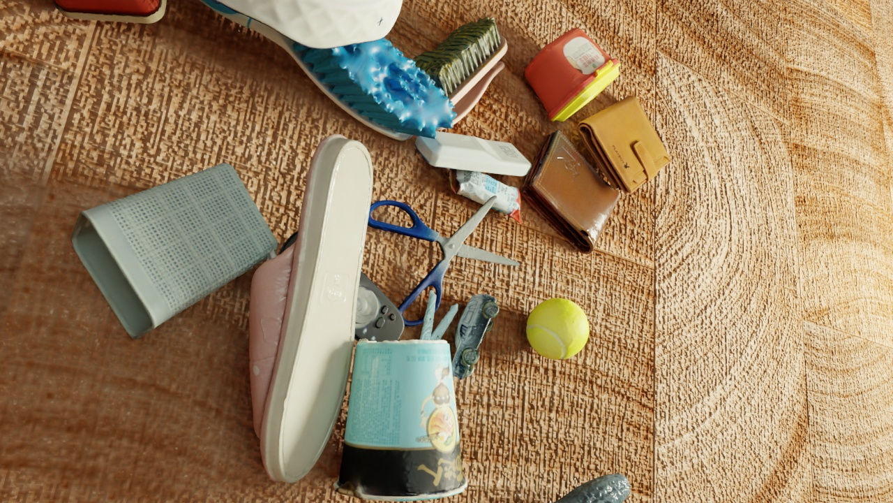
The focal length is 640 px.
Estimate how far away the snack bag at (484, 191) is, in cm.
68.8
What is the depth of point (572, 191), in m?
0.74
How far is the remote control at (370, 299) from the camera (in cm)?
57.7
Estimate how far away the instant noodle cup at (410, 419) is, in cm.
53.1
